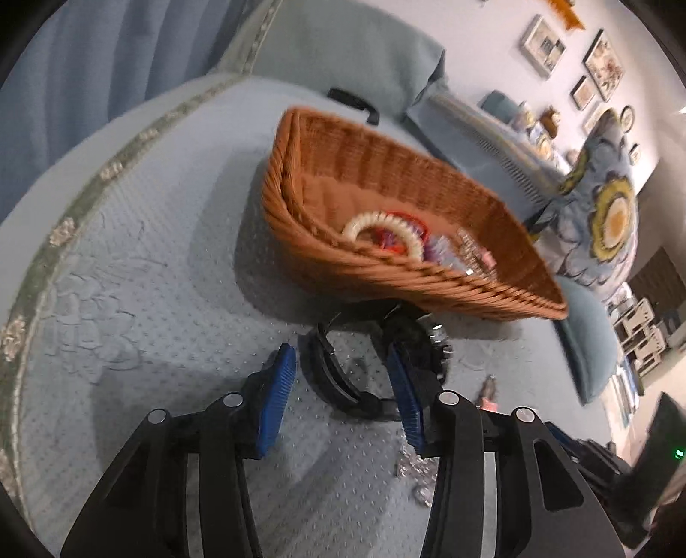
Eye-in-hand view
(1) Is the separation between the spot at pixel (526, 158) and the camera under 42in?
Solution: Yes
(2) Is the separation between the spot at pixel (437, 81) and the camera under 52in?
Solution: Yes
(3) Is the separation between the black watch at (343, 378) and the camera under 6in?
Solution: Yes
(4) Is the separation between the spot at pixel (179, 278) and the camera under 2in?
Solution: No
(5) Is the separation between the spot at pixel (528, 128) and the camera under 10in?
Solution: No
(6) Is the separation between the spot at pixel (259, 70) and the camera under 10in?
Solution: No
